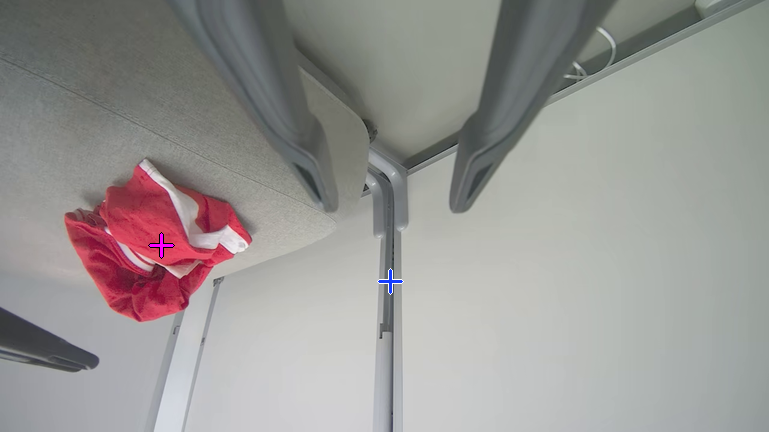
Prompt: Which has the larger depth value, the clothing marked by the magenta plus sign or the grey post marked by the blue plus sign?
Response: The grey post

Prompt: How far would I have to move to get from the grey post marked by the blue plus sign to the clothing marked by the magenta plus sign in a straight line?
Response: ~19.8 in

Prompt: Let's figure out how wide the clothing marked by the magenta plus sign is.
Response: ~7.1 in

